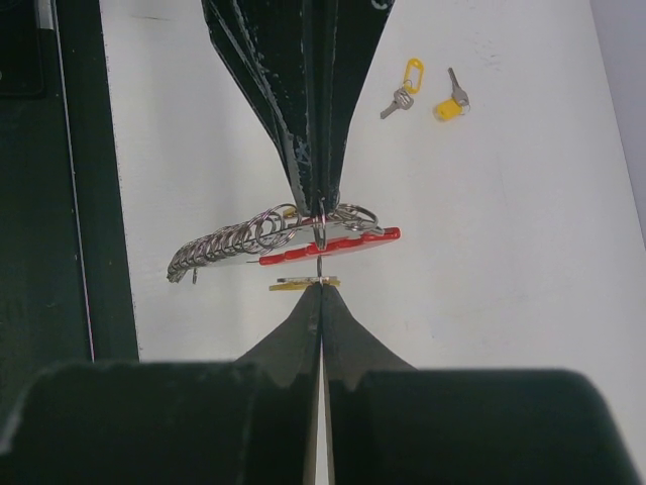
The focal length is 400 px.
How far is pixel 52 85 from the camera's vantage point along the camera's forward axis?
1.124 feet

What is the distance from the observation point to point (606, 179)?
58.1 cm

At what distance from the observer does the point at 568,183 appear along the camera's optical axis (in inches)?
21.78

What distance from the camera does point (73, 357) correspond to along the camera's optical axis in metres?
0.322

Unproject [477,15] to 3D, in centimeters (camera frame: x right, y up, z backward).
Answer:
(21.3, 32.1, -54.0)

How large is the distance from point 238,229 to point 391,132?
12.49 inches

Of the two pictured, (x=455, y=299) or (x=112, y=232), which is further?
(x=455, y=299)

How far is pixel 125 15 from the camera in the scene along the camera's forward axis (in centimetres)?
37.6

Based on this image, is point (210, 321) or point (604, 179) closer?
point (210, 321)

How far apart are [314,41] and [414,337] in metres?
0.380

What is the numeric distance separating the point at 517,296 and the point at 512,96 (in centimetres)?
27.4

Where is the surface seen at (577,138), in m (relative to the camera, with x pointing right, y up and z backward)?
(0.373, 0.160, -0.572)

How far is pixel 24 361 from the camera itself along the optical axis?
1.016 feet

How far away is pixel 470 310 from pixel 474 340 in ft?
0.113

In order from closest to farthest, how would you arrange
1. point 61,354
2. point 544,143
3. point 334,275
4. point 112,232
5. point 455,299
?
point 61,354, point 112,232, point 334,275, point 455,299, point 544,143

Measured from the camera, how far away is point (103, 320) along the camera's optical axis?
1.101 ft

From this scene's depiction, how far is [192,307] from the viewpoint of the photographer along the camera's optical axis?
0.361 metres
